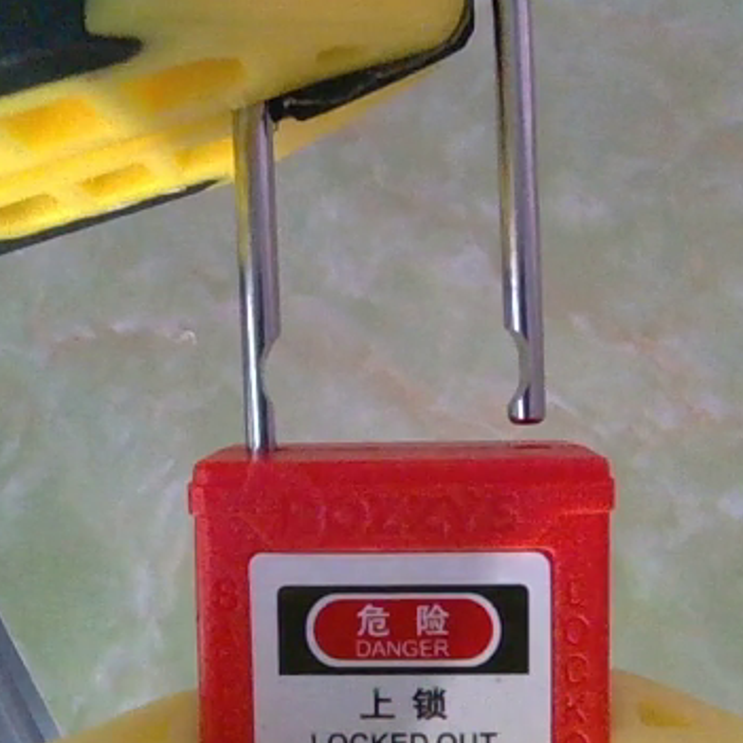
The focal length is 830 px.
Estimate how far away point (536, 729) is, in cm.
7.3
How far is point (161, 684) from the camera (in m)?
0.24
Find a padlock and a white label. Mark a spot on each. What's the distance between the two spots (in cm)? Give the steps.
Padlock: pixel (405, 595), depth ≈ 7.4 cm
White label: pixel (405, 667), depth ≈ 7.4 cm
Offset across the image ≈ 0.6 cm
Depth offset = 7.4 - 7.4 = 0.0 cm
Distance = √(offset across the image² + depth offset²) = √(0.6² + 0.0²) = 0.6 cm
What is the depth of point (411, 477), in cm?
7.5
